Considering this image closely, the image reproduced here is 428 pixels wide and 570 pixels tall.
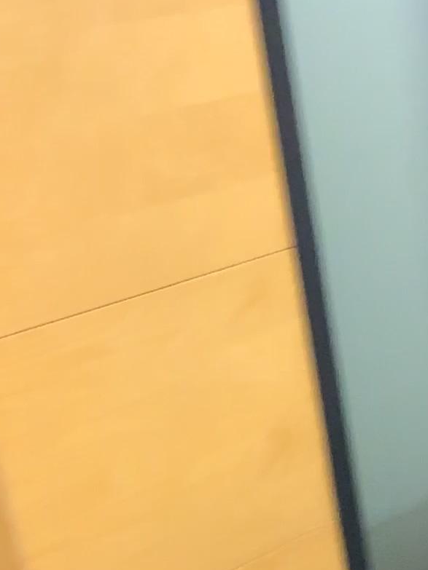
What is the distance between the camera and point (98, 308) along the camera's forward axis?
69.1 inches

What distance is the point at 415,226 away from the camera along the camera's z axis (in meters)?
2.27

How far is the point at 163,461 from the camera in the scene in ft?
6.04

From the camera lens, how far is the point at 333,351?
2.17 metres

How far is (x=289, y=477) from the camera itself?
1.99 meters

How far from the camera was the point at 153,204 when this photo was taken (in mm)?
1806

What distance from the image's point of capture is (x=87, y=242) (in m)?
1.74

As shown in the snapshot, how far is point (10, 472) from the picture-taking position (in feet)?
5.51

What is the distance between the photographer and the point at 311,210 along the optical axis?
2.12 meters
